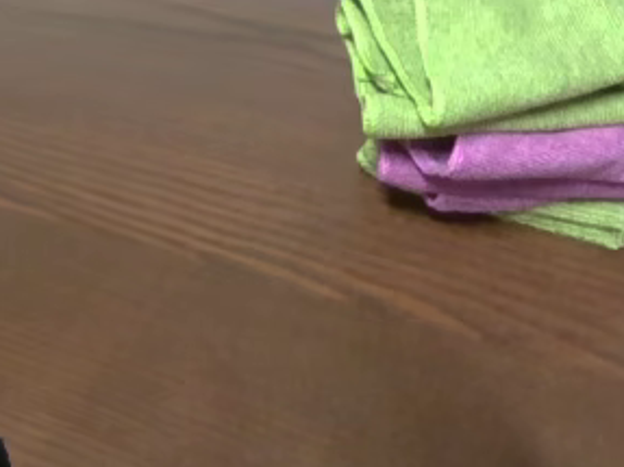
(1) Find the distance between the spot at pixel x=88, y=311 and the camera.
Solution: about 12.7 inches
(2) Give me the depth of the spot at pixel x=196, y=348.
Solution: about 12.1 inches
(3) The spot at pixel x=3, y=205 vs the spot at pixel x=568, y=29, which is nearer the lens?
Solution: the spot at pixel x=568, y=29
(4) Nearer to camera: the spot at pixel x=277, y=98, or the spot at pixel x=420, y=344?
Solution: the spot at pixel x=420, y=344
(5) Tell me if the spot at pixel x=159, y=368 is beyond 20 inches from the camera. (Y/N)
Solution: N
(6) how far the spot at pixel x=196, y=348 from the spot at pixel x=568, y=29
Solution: about 8.7 inches
